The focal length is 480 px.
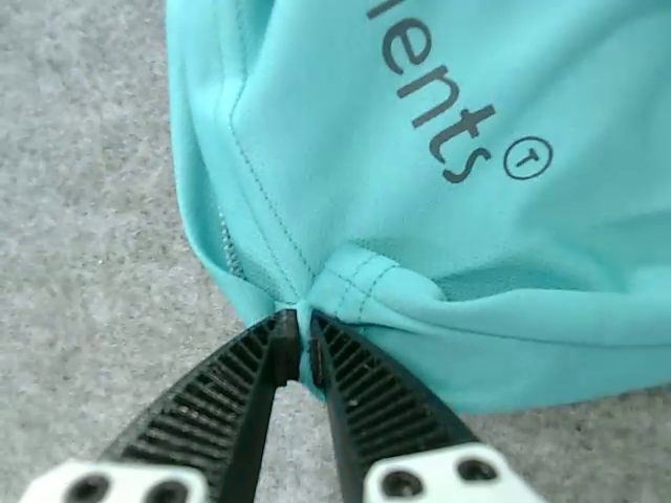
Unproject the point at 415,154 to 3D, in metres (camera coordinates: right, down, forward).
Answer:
(0.024, -0.024, 0.125)

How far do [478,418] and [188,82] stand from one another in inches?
4.95

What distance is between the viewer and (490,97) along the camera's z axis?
120mm

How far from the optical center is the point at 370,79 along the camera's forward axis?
0.405 feet

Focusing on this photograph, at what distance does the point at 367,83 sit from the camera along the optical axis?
124 mm

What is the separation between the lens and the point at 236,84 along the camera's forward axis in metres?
0.128

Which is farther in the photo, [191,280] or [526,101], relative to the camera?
[191,280]

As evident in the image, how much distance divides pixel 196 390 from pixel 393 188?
70 millimetres

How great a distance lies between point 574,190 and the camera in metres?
0.121

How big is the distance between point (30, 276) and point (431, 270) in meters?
0.134

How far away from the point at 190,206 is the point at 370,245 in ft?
0.177

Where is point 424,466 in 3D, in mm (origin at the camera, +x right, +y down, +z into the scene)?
(15, 34, 74)

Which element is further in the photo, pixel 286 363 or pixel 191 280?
pixel 191 280

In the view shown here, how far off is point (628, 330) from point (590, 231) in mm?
26

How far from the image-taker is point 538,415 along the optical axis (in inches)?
5.36

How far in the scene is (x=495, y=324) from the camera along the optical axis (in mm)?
121

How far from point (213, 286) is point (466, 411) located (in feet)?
0.273

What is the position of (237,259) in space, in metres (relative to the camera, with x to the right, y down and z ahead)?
(-0.025, 0.003, 0.138)

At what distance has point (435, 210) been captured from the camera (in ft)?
0.417

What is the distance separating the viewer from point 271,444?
6.01 inches

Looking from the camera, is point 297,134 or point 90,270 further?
point 90,270
